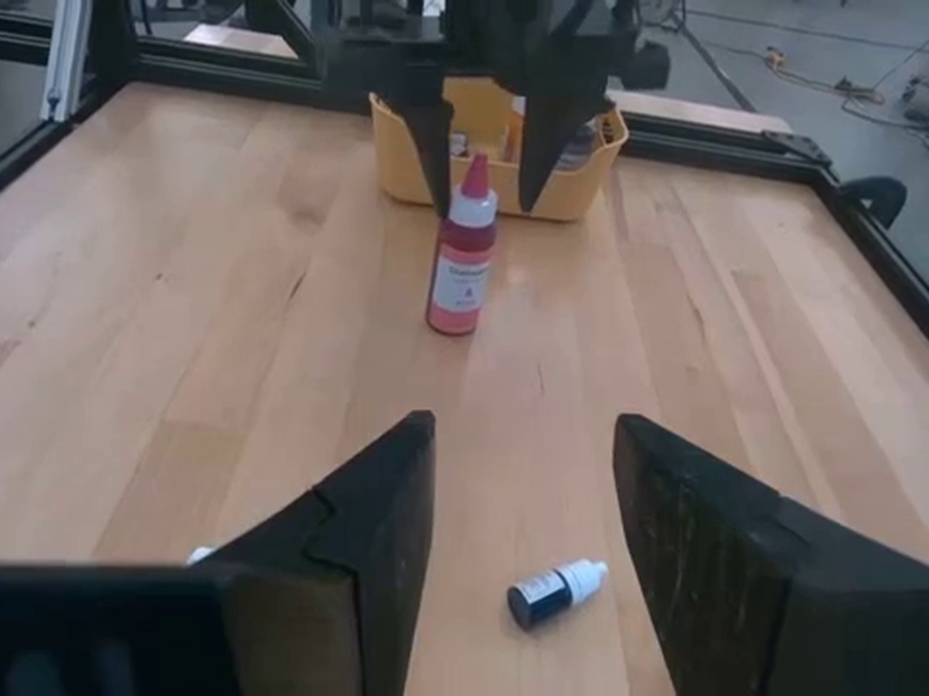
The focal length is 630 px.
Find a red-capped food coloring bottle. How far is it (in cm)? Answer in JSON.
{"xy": [465, 231], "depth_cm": 36.1}
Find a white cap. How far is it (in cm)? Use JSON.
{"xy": [581, 571], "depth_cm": 28.0}
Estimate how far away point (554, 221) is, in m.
0.54
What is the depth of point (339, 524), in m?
0.07
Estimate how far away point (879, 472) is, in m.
0.37
